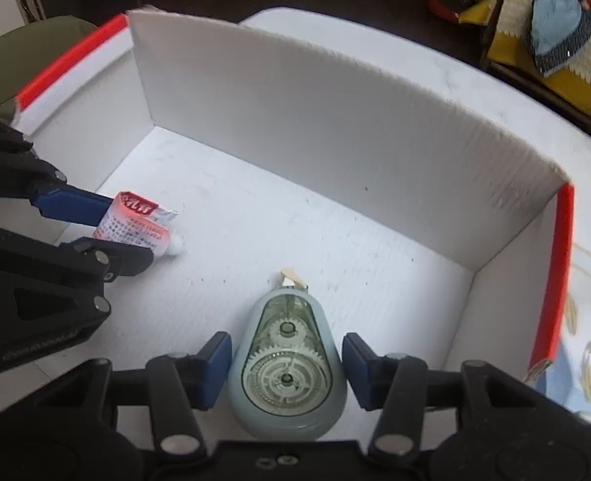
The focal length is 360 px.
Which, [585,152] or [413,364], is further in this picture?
[585,152]

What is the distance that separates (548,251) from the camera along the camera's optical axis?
129 millimetres

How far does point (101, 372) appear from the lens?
7.7 cm

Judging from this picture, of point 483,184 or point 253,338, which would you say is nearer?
point 253,338

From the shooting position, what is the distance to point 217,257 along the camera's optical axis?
0.222 meters

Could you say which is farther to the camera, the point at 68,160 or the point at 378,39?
the point at 378,39

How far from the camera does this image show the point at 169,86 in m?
0.227

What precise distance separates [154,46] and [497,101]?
1.094 ft

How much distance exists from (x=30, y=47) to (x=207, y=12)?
1681mm

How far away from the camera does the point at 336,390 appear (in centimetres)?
12.5

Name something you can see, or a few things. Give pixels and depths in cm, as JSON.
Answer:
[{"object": "pale blue-green correction tape dispenser", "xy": [286, 371], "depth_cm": 13.2}]

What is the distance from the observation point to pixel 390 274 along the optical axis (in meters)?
0.223

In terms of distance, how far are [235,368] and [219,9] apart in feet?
6.931

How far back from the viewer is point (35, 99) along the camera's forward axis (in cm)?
15.3

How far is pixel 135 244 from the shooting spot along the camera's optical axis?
6.84 inches

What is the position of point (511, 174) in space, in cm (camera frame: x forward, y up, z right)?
(15.4, 3.3, 10.6)

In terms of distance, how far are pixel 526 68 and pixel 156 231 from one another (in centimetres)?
181.2

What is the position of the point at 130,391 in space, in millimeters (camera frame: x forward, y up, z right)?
(82, -39, -43)
